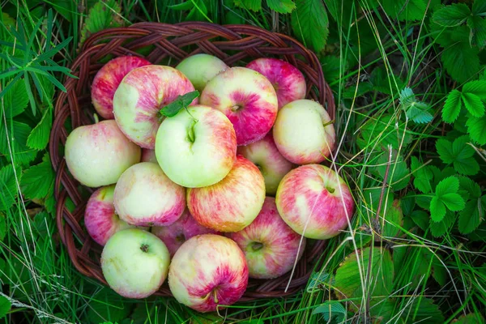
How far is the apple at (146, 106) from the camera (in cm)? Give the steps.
Edge pixels: (175, 68), (127, 137)
Actual span ~ 7.5 cm
Span in the image = sqrt((175 - 127)**2 + (137 - 68)**2) = 84 px
Focal length ~ 740 px
Depth = focal length * actual span / span in the image = 740 * 7.5 / 84 = 66.1 cm
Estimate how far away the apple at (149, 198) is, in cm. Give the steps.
Edge pixels: (113, 195), (185, 195)
Actual span ~ 6.5 cm
Span in the image = 185 - 113 = 72 px
Depth = focal length * actual span / span in the image = 740 * 6.5 / 72 = 66.8 cm
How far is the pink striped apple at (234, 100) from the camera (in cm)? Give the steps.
Edge pixels: (214, 76), (267, 133)
Actual span ~ 7.2 cm
Span in the image = sqrt((267 - 214)**2 + (133 - 76)**2) = 78 px
Depth = focal length * actual span / span in the image = 740 * 7.2 / 78 = 68.3 cm
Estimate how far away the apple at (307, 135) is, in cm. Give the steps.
Edge pixels: (303, 99), (303, 164)
Actual span ~ 6.2 cm
Span in the image = 164 - 99 = 65 px
Depth = focal length * actual span / span in the image = 740 * 6.2 / 65 = 70.6 cm
